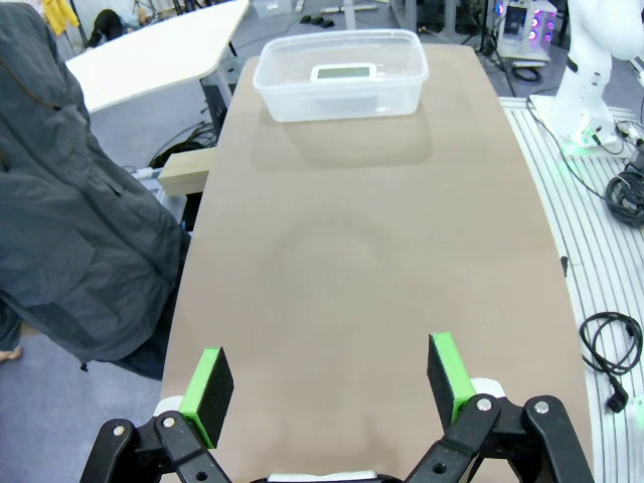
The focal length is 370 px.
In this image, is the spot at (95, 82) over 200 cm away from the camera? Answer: No
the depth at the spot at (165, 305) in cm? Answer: 69.1 cm
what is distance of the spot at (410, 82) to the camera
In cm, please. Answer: 58.9 cm
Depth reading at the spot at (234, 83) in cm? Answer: 159.0 cm
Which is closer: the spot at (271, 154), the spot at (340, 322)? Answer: The spot at (340, 322)
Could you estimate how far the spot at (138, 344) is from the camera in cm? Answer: 61.7 cm
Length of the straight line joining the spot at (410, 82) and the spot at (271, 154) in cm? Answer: 29.0 cm
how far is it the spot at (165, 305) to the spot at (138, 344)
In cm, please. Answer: 10.4 cm
